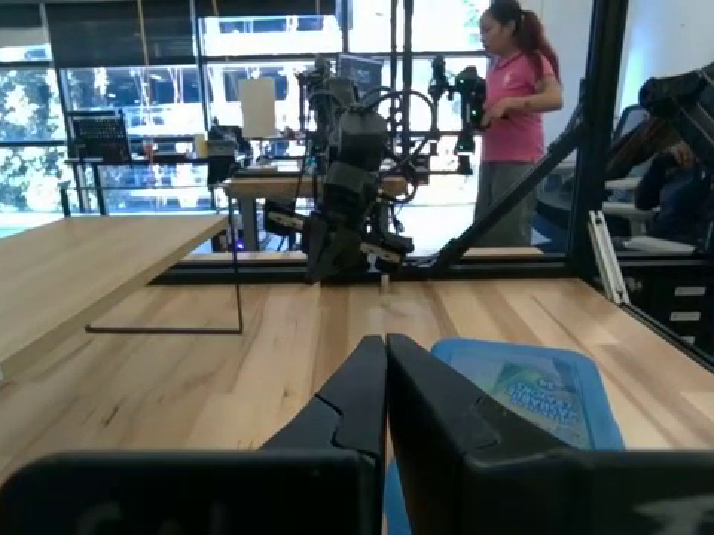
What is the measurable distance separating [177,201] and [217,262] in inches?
128.14

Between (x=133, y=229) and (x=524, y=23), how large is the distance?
6.803 ft

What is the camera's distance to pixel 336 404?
7.1 centimetres

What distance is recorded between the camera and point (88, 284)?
314 millimetres

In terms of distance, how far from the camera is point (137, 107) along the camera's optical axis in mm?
3696

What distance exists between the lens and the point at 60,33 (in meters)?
3.570

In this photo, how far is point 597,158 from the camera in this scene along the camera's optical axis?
2.331 feet

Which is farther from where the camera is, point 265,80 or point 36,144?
point 36,144

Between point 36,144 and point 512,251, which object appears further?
point 36,144

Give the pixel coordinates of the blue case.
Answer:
(461, 357)

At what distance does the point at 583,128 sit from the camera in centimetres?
70.1

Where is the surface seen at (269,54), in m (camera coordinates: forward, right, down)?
(3.680, -0.672, -1.640)

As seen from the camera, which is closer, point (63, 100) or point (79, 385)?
point (79, 385)

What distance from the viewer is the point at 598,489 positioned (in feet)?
0.118

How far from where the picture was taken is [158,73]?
3.654 metres

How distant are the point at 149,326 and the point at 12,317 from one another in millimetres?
354

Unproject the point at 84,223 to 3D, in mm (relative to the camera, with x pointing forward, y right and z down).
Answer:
(513, -299, -48)

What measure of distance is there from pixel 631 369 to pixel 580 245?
296 mm
